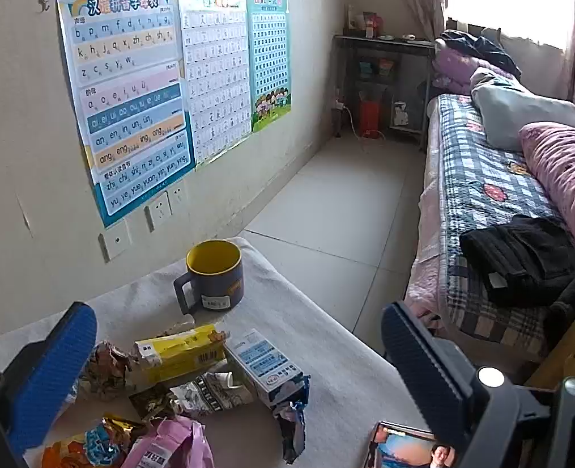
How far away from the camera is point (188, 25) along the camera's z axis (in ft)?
2.812

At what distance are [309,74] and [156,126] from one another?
3.870ft

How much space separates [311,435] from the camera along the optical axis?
0.374 m

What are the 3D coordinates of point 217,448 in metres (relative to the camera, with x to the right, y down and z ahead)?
(-0.073, 0.258, 0.353)

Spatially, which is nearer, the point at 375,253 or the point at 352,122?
the point at 375,253

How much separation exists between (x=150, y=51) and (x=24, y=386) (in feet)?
2.996

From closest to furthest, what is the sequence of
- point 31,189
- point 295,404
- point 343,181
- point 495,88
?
point 295,404, point 31,189, point 495,88, point 343,181

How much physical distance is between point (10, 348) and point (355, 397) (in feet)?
1.754

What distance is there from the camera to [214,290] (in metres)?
0.504

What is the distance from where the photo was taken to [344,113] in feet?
7.596

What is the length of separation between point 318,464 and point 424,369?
13.58 inches

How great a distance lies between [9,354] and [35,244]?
0.290 m

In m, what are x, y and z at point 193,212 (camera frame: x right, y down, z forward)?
(-0.315, -0.071, 1.142)

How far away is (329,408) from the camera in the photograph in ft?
1.329

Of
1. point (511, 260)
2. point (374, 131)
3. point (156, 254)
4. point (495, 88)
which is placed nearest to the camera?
point (511, 260)

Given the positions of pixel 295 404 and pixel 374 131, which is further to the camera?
pixel 374 131

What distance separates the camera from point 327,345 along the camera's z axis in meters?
0.487

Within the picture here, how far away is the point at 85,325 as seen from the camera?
0.310 ft

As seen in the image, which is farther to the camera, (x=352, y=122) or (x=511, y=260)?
(x=352, y=122)

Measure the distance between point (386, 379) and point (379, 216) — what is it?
3.922 ft

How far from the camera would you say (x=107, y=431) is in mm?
294

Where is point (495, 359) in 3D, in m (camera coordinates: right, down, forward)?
(0.355, 0.213, 0.484)

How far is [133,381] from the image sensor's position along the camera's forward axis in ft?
1.258
